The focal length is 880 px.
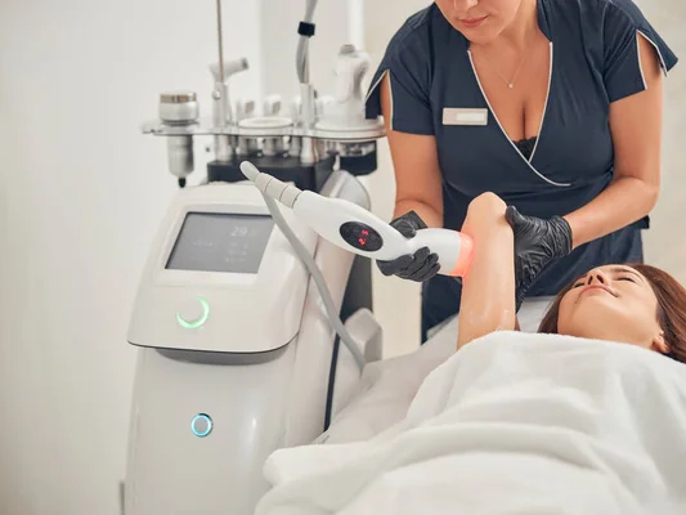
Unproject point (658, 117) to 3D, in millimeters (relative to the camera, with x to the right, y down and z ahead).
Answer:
(526, -233, 1467)

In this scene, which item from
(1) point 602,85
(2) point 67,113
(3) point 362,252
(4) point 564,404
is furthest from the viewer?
(2) point 67,113

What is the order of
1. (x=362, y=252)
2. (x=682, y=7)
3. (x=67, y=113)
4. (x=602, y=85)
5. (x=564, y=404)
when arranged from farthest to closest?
(x=682, y=7) > (x=67, y=113) > (x=602, y=85) > (x=362, y=252) > (x=564, y=404)

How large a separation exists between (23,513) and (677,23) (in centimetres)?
196

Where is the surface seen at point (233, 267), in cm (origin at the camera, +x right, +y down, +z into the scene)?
(-17, 1, 134)

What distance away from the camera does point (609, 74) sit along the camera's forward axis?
145 centimetres

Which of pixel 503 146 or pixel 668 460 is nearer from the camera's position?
pixel 668 460

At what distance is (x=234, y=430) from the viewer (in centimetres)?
124

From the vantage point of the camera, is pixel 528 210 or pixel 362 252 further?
pixel 528 210

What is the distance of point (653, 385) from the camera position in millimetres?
1065

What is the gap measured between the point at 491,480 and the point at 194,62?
5.05 feet

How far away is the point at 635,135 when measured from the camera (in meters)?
1.47

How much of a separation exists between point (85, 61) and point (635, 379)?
1.29 meters

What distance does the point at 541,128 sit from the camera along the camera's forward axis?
58.5 inches

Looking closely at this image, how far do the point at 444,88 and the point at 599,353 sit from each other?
2.00 feet

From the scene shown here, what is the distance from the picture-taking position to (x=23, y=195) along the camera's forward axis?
173cm

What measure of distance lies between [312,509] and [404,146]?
0.73 m

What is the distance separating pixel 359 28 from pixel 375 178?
0.42 m

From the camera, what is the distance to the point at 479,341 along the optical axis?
1203mm

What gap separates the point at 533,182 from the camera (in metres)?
1.55

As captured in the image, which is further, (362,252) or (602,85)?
(602,85)

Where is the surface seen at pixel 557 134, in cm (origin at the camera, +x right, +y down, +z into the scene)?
(36, -21, 148)

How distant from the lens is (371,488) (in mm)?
999
